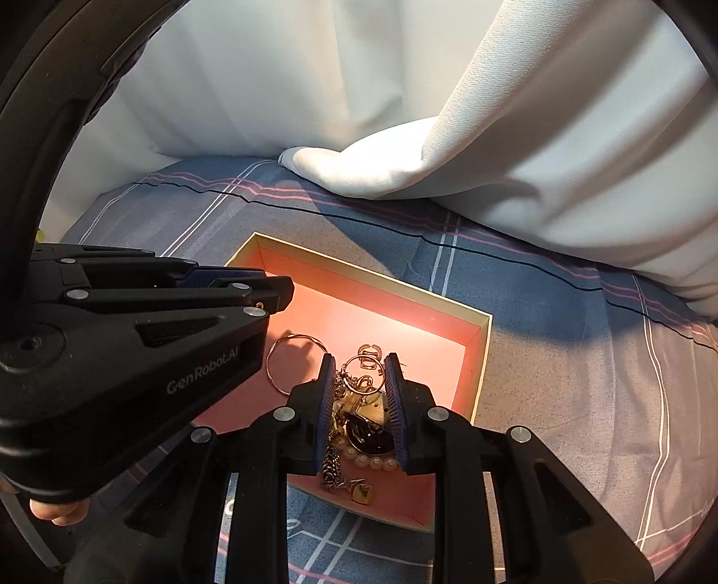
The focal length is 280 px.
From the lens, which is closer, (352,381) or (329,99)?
(352,381)

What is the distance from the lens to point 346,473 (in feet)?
0.510

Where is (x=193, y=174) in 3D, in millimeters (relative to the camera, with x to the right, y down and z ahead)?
(-292, -207, 398)

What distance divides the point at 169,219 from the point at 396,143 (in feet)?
1.094

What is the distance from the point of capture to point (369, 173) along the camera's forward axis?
0.645ft

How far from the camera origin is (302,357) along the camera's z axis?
0.680 feet

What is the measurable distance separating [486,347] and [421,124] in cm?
17.0

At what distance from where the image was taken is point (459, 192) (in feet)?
0.832

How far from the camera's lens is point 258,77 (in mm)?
235

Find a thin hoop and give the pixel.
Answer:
(292, 360)

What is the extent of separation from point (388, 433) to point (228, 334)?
135 millimetres

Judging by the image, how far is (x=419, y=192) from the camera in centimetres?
26.8

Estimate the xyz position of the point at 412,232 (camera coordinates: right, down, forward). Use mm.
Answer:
(59, -62, 291)

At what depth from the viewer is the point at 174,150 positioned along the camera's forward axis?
42.1 centimetres

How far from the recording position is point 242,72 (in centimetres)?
22.7

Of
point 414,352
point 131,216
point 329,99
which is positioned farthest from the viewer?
point 131,216

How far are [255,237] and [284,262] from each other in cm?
3.3

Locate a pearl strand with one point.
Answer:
(375, 462)

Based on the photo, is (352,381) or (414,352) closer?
(352,381)
